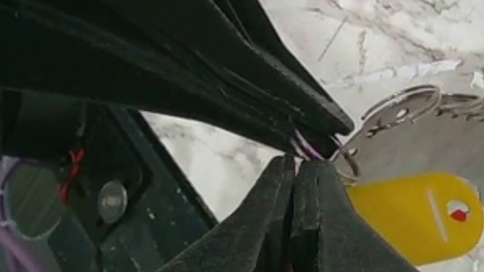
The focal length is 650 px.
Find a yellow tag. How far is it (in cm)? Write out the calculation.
Pixel: (427, 213)
Endpoints: (411, 177), (426, 263)
Apparent size = √((426 − 411)² + (263 − 177)²) = 87 px
Physical size ≈ 2.2 cm
Depth = focal length × physical size ÷ apparent size = 650 × 2.2 ÷ 87 = 16.4 cm
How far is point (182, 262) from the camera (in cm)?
8.7
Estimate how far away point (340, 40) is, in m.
0.389
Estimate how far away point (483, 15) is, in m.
0.342
